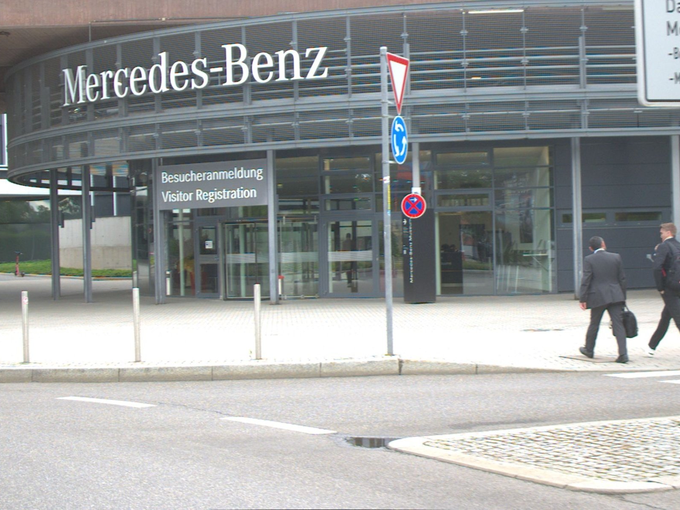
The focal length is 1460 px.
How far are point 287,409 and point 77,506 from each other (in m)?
5.38

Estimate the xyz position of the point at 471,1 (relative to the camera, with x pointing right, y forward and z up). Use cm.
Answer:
(363, 4016, 694)

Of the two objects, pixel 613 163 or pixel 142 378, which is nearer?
pixel 142 378

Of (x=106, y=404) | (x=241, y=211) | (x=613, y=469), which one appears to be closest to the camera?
(x=613, y=469)

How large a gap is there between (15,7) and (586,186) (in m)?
16.5

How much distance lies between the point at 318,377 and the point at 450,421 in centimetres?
398

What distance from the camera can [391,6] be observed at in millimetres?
40170

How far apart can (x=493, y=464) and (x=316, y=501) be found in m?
1.84

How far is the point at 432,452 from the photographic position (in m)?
10.8

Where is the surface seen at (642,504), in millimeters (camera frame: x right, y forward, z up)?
(1776, 8586, -1458)

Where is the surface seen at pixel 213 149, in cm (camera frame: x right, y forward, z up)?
(-323, 3718, 267)

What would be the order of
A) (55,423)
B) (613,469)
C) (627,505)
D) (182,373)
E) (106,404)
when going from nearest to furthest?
(627,505)
(613,469)
(55,423)
(106,404)
(182,373)

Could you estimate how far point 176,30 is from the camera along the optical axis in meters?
37.7

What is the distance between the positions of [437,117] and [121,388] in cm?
2016

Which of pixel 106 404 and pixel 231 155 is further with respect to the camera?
pixel 231 155

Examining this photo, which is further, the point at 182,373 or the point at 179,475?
the point at 182,373

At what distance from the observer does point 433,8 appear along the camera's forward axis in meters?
35.0

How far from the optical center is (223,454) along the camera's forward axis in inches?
431

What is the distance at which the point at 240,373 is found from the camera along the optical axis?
55.1 ft

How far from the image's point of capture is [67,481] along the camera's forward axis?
959cm

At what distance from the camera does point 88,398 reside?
15547 millimetres

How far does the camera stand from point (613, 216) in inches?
1603

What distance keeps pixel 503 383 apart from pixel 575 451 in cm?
537
